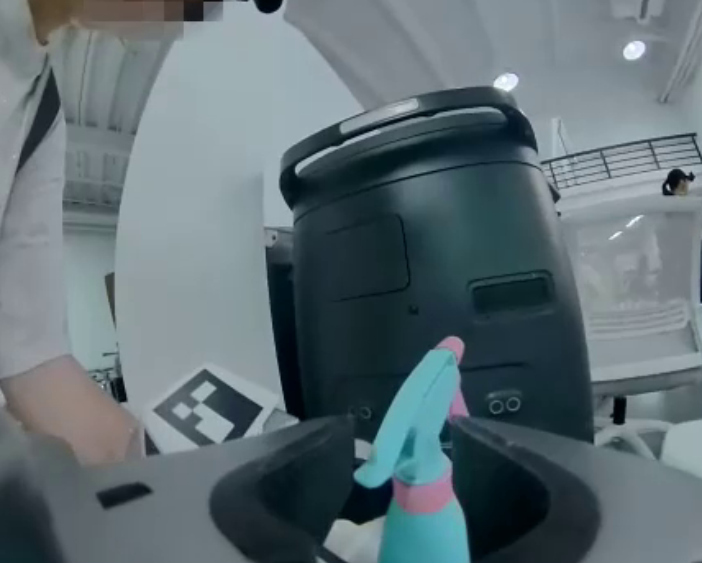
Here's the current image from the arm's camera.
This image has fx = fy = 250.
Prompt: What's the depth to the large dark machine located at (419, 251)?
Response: 0.358 m

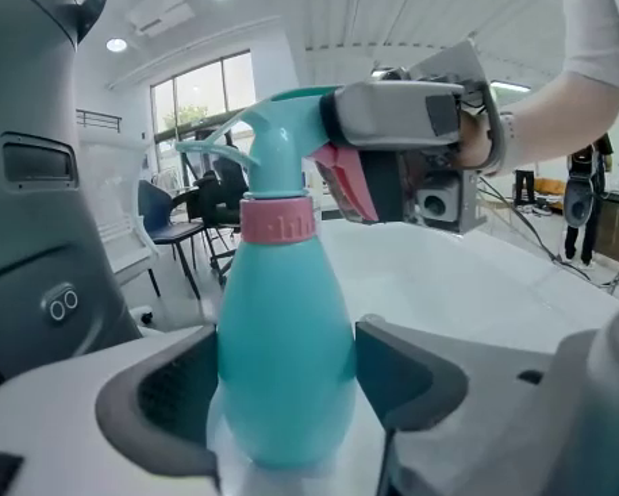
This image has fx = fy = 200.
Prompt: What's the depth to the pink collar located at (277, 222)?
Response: 0.089 m

